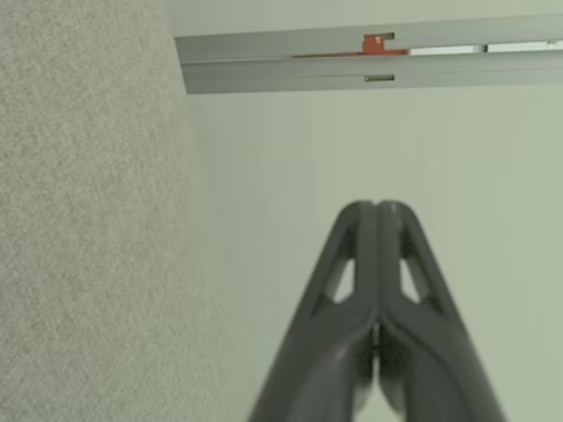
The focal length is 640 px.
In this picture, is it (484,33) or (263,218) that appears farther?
(263,218)

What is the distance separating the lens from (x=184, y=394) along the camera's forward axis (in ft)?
1.283

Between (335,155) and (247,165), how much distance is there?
0.375 feet

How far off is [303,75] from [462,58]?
18.5cm

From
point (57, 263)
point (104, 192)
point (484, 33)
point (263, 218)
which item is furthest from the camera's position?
point (263, 218)

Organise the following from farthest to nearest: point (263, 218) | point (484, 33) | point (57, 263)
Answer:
point (263, 218), point (484, 33), point (57, 263)

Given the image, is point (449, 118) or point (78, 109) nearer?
point (78, 109)

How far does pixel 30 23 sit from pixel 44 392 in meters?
0.141

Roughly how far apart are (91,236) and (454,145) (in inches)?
21.62

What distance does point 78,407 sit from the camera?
0.277 m

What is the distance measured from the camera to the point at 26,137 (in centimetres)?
24.5

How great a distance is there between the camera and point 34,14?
0.823 feet

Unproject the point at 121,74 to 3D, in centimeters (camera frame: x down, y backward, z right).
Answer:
(-6.8, -31.9, -7.8)

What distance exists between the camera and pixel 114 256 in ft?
1.018

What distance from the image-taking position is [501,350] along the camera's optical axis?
2.922 ft

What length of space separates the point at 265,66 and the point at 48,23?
50.0 cm

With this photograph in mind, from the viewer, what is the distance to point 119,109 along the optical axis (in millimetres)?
319

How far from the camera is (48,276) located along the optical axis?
0.259m

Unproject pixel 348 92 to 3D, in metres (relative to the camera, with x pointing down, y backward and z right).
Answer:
(-0.141, -0.738, 0.080)

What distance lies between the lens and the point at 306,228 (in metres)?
0.846

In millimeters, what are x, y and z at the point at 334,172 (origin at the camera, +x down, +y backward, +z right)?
(-49, -796, 69)

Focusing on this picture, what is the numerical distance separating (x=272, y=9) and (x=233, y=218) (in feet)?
0.935

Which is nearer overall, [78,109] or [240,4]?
[78,109]
